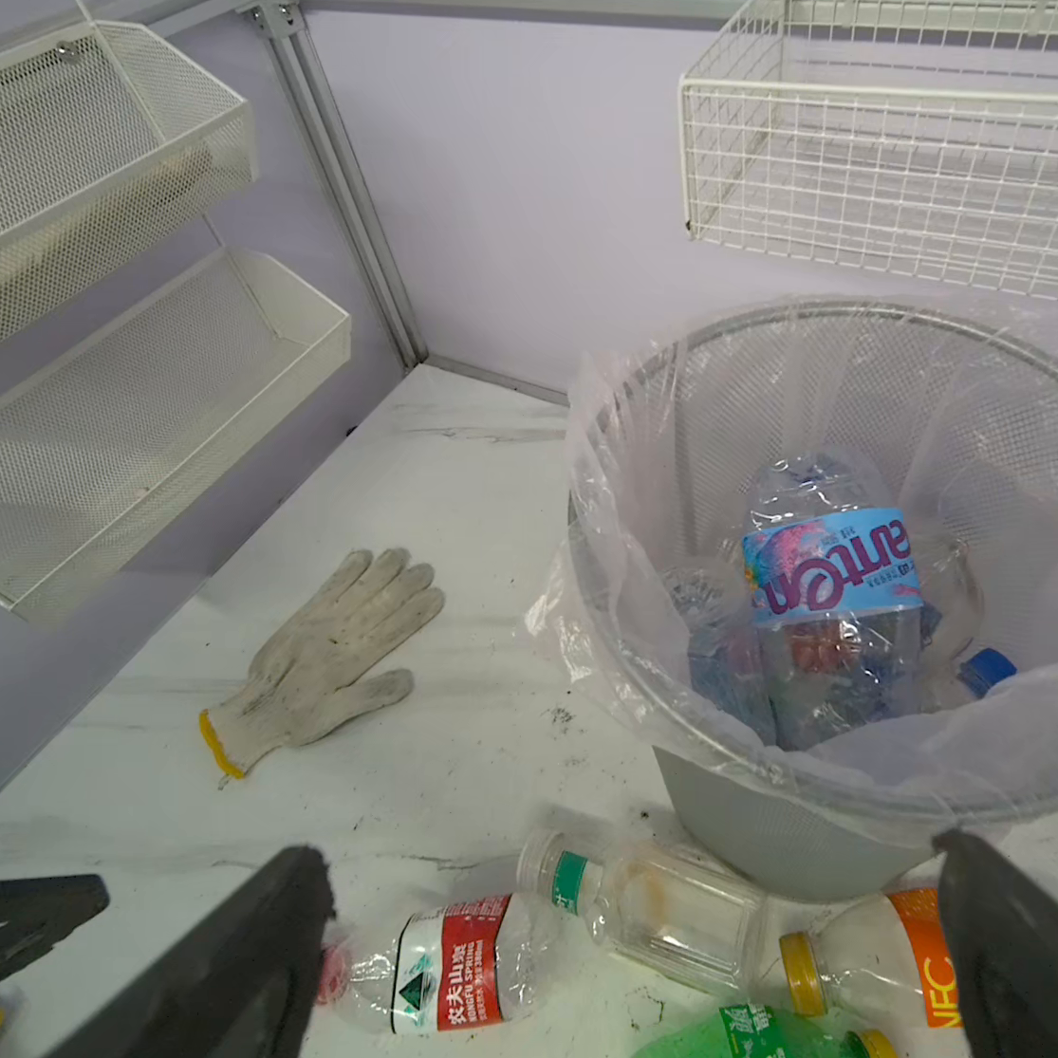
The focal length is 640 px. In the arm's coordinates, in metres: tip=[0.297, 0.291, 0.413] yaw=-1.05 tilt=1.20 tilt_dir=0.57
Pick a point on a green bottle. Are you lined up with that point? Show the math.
Green bottle: pixel (757, 1048)
Where the gripper would land if lowered straight down: (697, 1055)
Gap right in the image ≈ 0.035 m
Gap up in the image ≈ 0.002 m
Image right, in the arm's axes = (cos(yaw), sin(yaw)) = (cos(-1.05), sin(-1.05)) = (0.498, -0.867)
Image up, in the arm's axes = (-sin(yaw), cos(yaw)) = (0.867, 0.498)
Move = gap right × image right + gap up × image up = 0.035 × (0.498, -0.867) + 0.002 × (0.867, 0.498) = (0.019, -0.029) m
New position = tip + move = (0.297, 0.291) + (0.019, -0.029) = (0.316, 0.262) m
Distance to move = √(0.019² + (-0.029)²) = 0.035 m
Lined up (within 0.02 m)? 0.035 ≥ 0.02, so no
